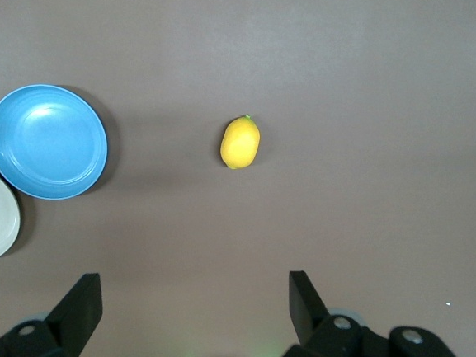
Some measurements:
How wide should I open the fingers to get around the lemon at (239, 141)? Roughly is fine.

Approximately 6 centimeters.

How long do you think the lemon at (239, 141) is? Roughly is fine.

Approximately 9 centimeters.

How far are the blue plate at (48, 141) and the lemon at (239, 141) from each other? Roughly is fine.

Approximately 33 centimeters.

